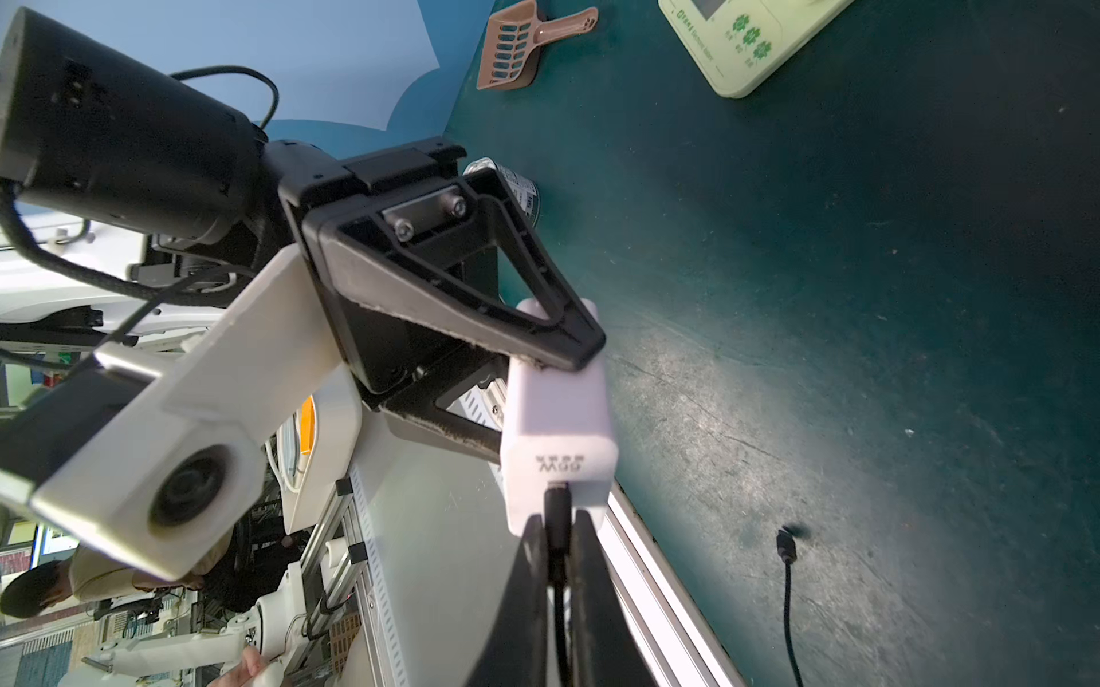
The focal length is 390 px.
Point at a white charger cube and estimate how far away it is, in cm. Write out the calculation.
Location: (559, 447)
Edge pixels: (500, 447), (615, 439)
Size in pixels = sqrt((615 - 500)^2 + (447 - 439)^2) = 115 px
Physical size ≈ 2.6 cm
Distance = focal length * physical size / size in pixels = 390 * 2.6 / 115 = 8.8 cm
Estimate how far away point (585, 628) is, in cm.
6.7
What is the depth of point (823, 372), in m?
0.241
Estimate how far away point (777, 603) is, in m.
0.247
